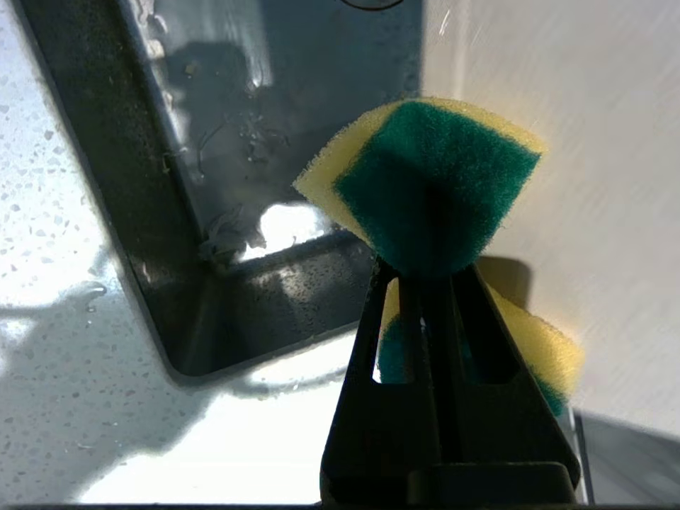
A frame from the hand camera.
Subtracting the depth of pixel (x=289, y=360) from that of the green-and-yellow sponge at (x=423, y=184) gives -7.0 inches.
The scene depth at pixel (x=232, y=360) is 11.0 inches.
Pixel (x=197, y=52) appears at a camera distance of 17.1 inches.
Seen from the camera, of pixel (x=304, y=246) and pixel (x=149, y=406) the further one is pixel (x=304, y=246).
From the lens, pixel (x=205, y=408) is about 10.9 inches away.
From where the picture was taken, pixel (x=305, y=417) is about 11.4 inches away.
